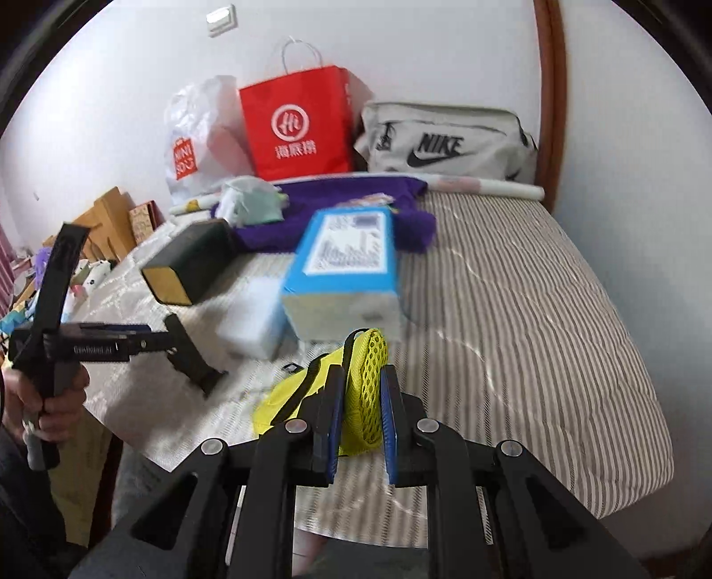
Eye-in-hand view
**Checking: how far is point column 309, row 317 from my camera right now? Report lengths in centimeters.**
21.1 centimeters

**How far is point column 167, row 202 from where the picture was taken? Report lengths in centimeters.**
76.1 centimeters

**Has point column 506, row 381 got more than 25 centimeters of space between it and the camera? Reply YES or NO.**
NO

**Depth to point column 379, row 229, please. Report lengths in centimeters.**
25.6 centimeters

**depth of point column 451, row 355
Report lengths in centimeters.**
21.3 centimeters

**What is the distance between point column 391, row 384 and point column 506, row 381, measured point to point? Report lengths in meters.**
0.136 meters

